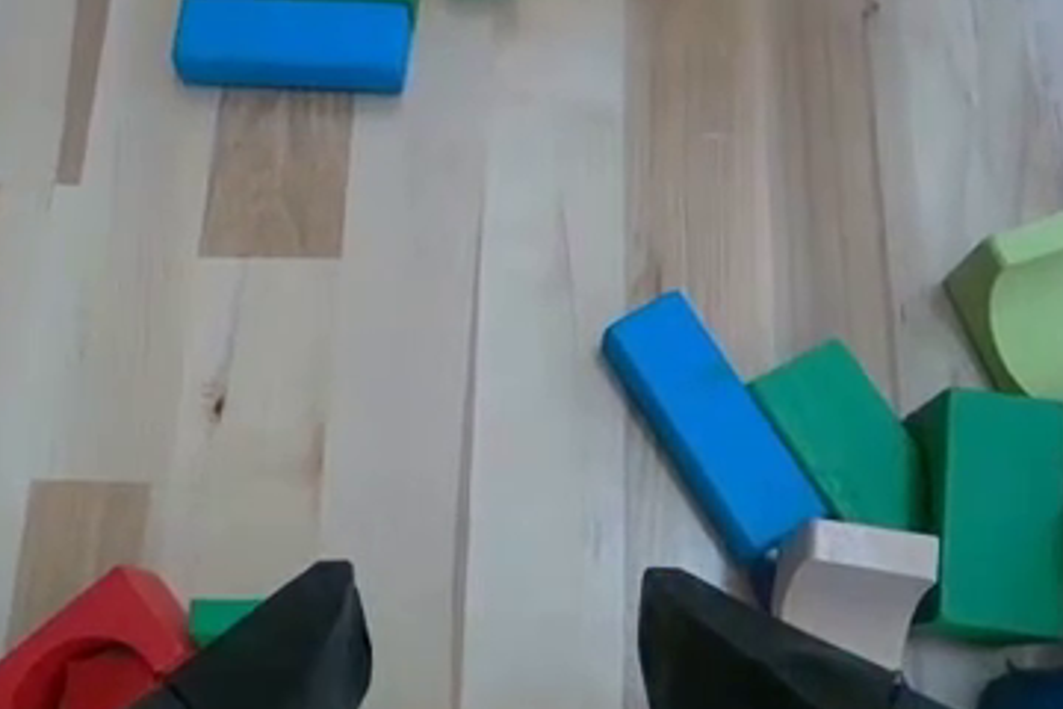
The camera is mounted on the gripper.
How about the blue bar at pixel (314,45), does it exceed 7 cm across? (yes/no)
No
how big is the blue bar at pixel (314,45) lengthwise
About 7.7 cm
